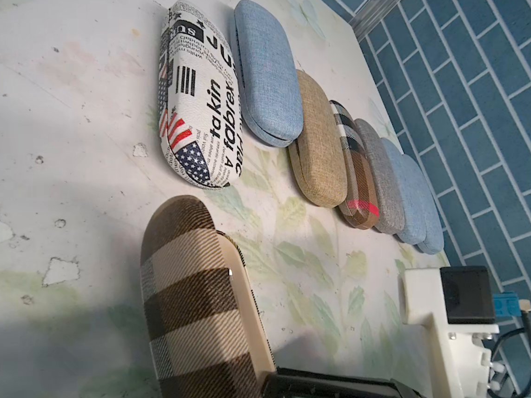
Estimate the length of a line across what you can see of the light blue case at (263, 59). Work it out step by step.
Actual span ≈ 14.9 cm
Edges: (255, 3), (277, 146)
Span in pixels = √((277 − 255)² + (146 − 3)²) = 145 px
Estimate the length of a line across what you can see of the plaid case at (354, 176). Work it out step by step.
Actual span ≈ 14.4 cm
Edges: (345, 108), (361, 229)
Span in pixels = √((361 − 345)² + (229 − 108)²) = 122 px
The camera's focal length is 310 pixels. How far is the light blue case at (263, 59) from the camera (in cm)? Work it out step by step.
Distance = focal length × actual span / span in pixels = 310 × 14.9 / 145 = 31.9 cm
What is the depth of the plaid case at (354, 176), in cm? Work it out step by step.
Distance = focal length × actual span / span in pixels = 310 × 14.4 / 122 = 36.6 cm
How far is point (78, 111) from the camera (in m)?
0.19
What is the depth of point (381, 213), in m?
0.38
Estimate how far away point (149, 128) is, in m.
0.22
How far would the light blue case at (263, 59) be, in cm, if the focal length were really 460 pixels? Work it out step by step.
Distance = focal length × actual span / span in pixels = 460 × 14.9 / 145 = 47.3 cm
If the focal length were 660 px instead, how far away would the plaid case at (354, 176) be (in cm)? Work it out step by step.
Distance = focal length × actual span / span in pixels = 660 × 14.4 / 122 = 77.9 cm
